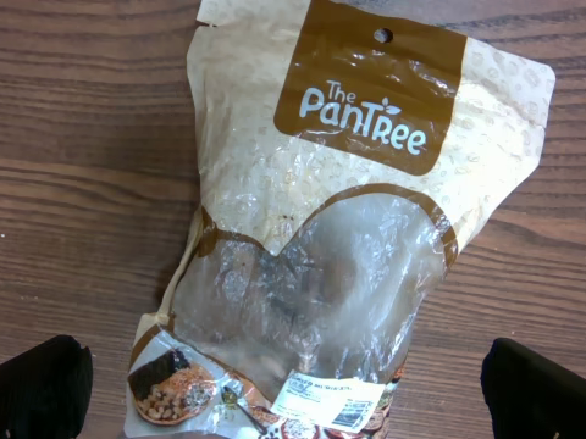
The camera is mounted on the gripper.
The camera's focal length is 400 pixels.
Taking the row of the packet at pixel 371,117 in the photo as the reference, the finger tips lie below it.
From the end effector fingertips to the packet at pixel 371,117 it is 4.2 inches.
